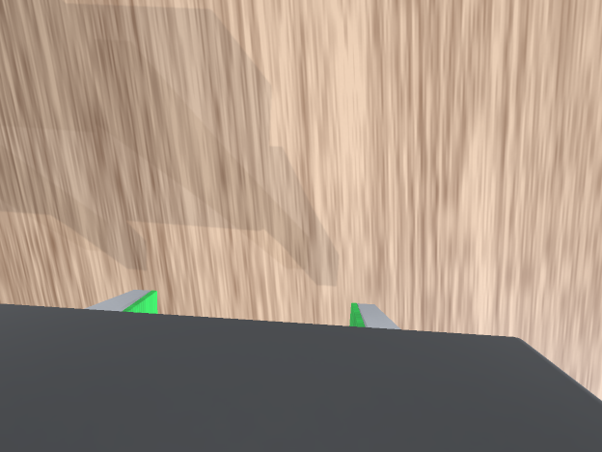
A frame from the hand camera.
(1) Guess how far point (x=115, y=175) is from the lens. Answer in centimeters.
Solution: In this image, the depth of point (x=115, y=175) is roughly 12.1 centimeters.
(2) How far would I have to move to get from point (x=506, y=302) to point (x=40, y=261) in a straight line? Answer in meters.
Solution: A straight line from point (x=506, y=302) to point (x=40, y=261) would be 0.197 meters long.
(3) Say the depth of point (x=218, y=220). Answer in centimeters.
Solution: Seen from the camera, point (x=218, y=220) lies at a depth of 12.2 centimeters.
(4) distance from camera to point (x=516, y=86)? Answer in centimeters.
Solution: Relative to the camera, point (x=516, y=86) sits at a depth of 10.7 centimeters.
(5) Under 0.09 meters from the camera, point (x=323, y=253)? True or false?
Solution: false
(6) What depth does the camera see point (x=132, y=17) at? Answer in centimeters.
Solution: From the viewpoint of this photo, point (x=132, y=17) is 11.0 centimeters away.
